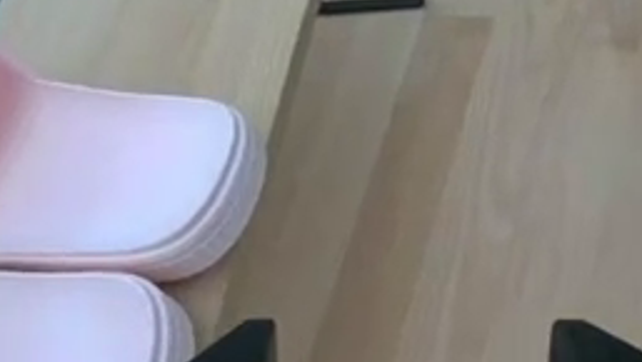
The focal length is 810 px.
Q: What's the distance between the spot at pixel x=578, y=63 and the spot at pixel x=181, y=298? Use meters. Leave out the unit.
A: 0.300
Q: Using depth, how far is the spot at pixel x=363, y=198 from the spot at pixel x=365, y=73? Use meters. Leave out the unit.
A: 0.098
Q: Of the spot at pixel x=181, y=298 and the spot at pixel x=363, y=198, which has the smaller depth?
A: spot at pixel x=181, y=298
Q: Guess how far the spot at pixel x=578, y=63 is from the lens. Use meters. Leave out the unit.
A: 0.494
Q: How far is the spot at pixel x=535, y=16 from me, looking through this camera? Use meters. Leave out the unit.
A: 0.526
